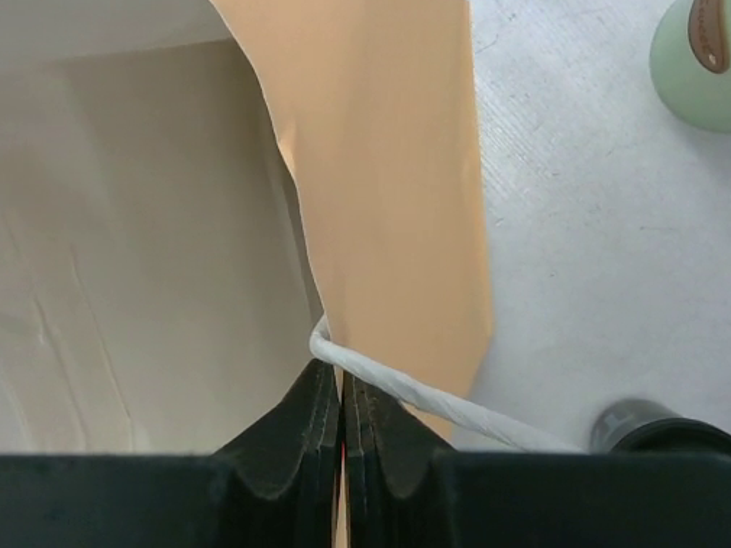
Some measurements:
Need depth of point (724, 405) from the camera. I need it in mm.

409

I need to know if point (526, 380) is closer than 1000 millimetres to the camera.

yep

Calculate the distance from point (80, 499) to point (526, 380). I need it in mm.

424

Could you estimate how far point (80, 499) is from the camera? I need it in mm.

31

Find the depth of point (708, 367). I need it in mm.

408

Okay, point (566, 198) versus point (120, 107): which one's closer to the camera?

point (120, 107)

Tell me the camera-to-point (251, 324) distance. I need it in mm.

202

